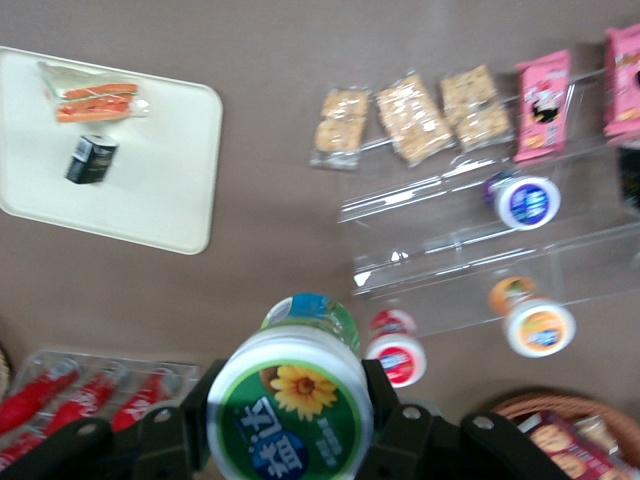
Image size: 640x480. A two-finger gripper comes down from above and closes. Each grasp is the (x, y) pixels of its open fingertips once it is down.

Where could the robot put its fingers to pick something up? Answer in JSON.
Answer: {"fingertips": [[74, 147], [114, 171]]}

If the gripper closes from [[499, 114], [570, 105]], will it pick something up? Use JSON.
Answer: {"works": true}

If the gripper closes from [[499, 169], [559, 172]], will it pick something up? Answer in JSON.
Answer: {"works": false, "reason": "slips"}

